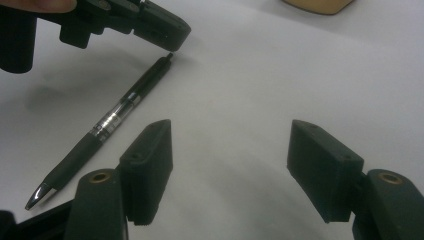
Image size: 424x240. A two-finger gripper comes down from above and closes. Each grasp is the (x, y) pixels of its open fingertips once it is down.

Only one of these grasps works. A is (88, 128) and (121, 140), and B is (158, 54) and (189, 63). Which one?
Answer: A

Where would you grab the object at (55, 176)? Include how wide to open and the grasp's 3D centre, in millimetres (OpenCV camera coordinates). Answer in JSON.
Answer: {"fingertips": [[102, 112], [133, 126]], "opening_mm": 33, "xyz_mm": [-70, 0, 162]}

